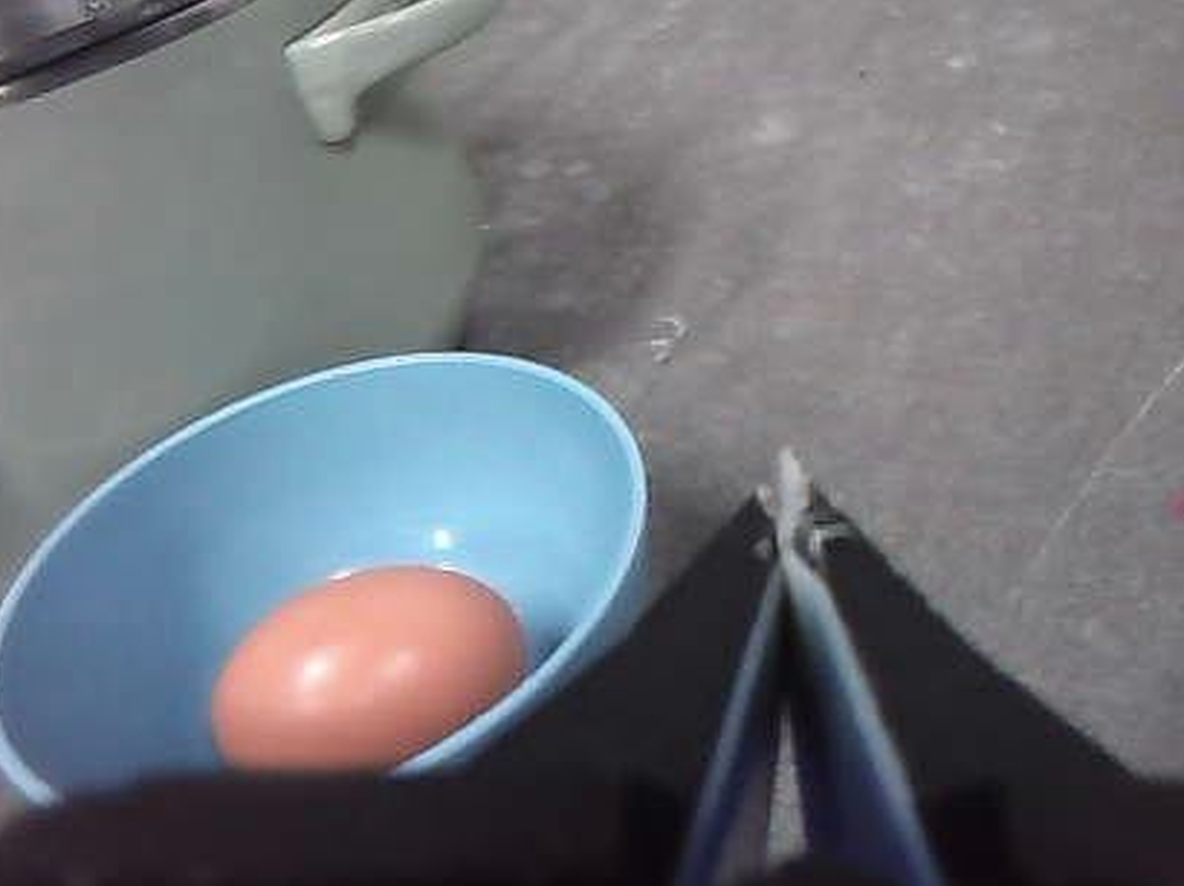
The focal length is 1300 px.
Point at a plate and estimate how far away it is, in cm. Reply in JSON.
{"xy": [189, 539], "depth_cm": 27.5}
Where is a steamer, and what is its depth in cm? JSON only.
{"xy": [128, 218], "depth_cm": 26.6}
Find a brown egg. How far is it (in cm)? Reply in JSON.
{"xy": [366, 670], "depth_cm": 24.3}
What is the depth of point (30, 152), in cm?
25.0
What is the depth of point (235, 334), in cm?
28.8
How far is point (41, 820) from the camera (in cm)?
5.5
